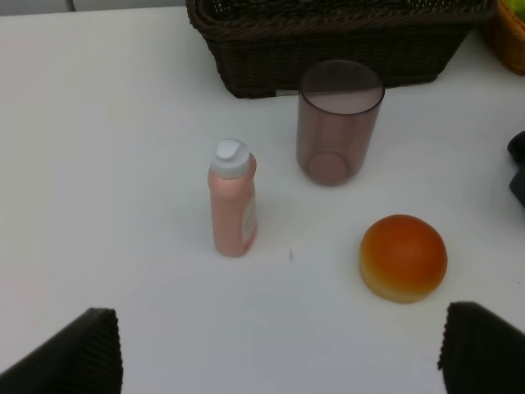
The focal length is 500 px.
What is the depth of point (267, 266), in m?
0.41
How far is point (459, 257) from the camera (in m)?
0.42
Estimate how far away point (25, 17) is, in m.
0.60
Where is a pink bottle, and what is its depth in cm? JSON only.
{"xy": [234, 199], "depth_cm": 35.0}
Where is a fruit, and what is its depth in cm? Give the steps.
Pixel: (404, 258)
Opposite edges: (388, 299), (418, 218)
Apparent size = sqrt((418 - 388)**2 + (299 - 218)**2) = 86 px
True size ~ 6.7 cm
Depth = focal length * true size / apparent size = 500 * 6.7 / 86 = 39.0 cm
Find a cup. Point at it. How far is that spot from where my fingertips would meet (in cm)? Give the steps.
Where the fingertips would meet: at (280, 321), depth ~ 12.4 cm
Cup: at (338, 122), depth ~ 38.5 cm
Forward = object depth - fingertip depth = 38.5 - 12.4 = 26.1 cm
Right of the fingertips ~ 5.2 cm
Down from the fingertips ~ -9.0 cm
Total distance = sqrt(forward**2 + right**2 + down**2) = sqrt(26.1**2 + 5.2**2 + (-9.0)**2) = 28.1 cm
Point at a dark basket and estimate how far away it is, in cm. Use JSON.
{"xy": [328, 40], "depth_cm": 47.2}
